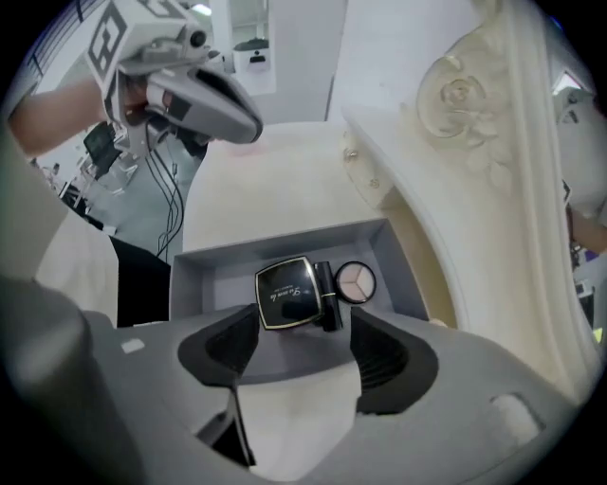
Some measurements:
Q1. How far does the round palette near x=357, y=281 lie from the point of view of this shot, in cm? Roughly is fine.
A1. 15

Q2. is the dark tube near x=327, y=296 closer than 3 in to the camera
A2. no

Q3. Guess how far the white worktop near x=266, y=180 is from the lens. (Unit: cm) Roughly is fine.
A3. 23

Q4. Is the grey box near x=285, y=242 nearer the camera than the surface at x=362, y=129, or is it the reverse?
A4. grey box near x=285, y=242

